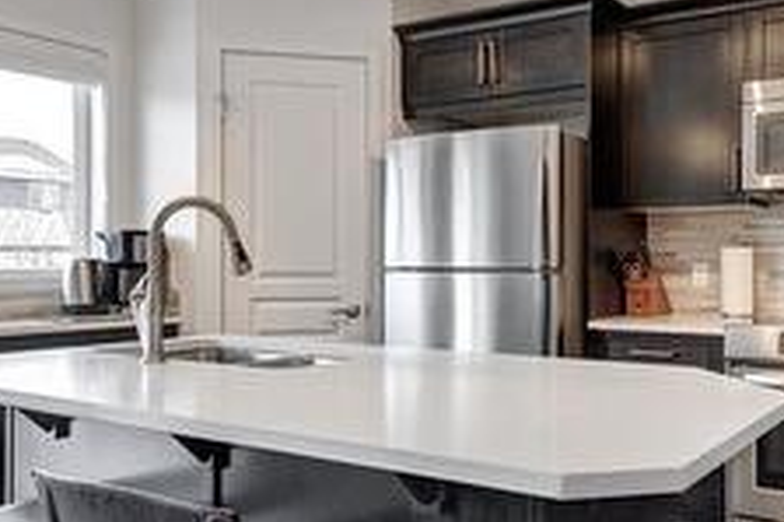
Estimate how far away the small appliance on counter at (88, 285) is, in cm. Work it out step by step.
Opposite edges: (85, 256), (85, 314)
Actual size ≈ 23.7 cm
Size in pixels = 314 - 256 = 58 px
Focal length ≈ 850 px
Depth = focal length · actual size / size in pixels = 850 · 23.7 / 58 = 347.3 cm
